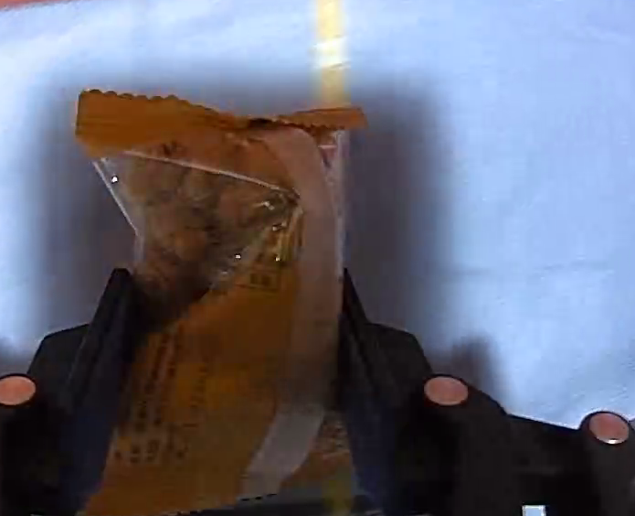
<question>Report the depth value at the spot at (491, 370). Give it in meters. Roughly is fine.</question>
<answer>around 0.15 meters</answer>
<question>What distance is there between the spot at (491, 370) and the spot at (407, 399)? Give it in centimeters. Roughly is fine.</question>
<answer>around 7 centimeters</answer>
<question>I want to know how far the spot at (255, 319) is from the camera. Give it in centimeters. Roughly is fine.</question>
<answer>around 10 centimeters</answer>
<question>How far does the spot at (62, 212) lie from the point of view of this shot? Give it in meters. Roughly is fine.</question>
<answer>around 0.13 meters</answer>
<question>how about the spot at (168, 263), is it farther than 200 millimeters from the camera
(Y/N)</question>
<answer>N</answer>
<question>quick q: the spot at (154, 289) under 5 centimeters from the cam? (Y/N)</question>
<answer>N</answer>
